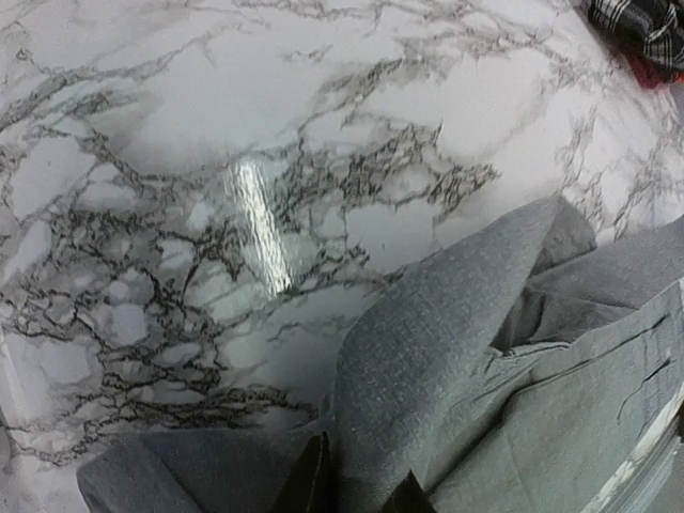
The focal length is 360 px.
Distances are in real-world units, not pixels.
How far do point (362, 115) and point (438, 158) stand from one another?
0.057 metres

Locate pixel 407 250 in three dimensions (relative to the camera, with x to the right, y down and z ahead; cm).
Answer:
(3.5, -0.8, 21.1)

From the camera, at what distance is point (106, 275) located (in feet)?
0.515

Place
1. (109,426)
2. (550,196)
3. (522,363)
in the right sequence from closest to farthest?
(109,426)
(522,363)
(550,196)

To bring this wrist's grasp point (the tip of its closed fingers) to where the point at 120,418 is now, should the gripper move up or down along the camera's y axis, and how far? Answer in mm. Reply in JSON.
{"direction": "down", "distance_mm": 29}

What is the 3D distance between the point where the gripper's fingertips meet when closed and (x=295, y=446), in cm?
9.5

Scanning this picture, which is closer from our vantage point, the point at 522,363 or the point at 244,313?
the point at 244,313

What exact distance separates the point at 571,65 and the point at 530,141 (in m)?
0.150

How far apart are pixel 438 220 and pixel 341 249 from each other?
0.067 m

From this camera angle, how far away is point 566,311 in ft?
0.757

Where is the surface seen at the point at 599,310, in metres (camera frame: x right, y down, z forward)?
(0.193, 0.036, 0.231)

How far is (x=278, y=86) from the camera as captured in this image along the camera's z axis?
193 mm

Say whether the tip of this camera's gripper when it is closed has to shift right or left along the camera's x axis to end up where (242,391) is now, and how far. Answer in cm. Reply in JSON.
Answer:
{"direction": "left", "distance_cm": 5.7}

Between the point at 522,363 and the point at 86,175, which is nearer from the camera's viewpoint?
the point at 86,175

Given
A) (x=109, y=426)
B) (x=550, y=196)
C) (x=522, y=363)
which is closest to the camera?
(x=109, y=426)

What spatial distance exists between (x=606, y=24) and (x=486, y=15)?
8.38 inches

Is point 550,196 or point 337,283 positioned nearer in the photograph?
point 337,283

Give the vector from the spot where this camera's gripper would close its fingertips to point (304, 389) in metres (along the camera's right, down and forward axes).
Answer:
(-0.025, 0.015, 0.093)

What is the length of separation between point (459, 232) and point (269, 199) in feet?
0.392

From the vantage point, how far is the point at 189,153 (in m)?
0.175

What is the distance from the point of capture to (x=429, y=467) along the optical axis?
7.78 inches

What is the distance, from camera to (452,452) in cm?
20.3

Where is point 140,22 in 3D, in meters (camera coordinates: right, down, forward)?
(-0.132, -0.152, 0.167)

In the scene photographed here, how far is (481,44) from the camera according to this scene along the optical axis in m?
0.251

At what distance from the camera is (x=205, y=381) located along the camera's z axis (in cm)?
17.0

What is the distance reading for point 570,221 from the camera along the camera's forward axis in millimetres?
259

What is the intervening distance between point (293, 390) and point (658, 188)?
48.9cm
